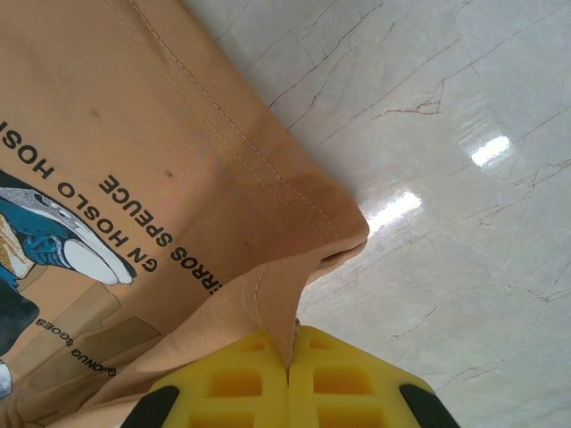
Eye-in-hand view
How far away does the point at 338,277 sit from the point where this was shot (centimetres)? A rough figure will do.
15 cm.

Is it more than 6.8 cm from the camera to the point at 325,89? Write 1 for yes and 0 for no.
1

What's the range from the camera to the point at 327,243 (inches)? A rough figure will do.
5 in.

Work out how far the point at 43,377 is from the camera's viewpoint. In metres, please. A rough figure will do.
0.19 m.

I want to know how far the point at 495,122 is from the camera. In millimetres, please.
116 mm.

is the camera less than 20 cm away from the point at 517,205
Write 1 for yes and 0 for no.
1

